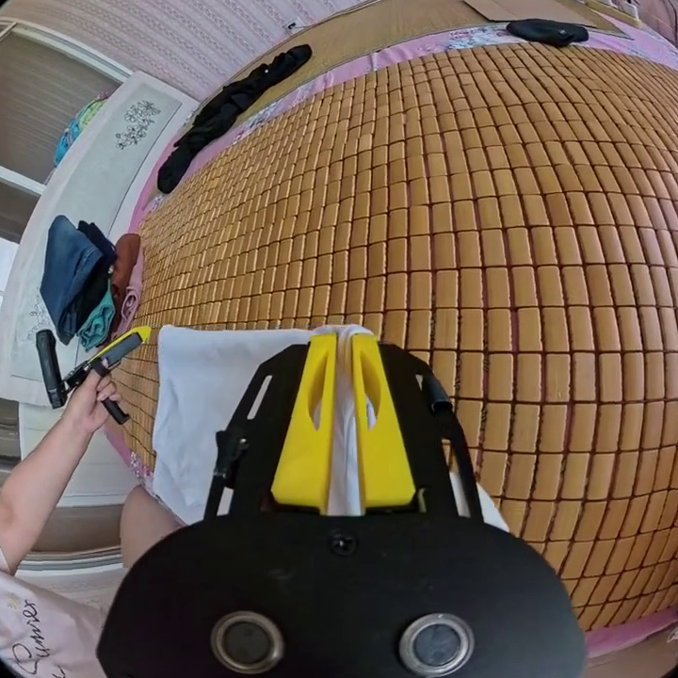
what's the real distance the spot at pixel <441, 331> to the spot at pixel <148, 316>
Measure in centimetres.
68.7 cm
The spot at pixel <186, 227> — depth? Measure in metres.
0.566 m
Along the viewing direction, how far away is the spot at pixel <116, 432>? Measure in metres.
0.617 m
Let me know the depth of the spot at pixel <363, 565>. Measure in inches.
1.6 in
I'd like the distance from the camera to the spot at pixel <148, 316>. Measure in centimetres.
58.0 cm
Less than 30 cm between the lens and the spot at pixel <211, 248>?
nope
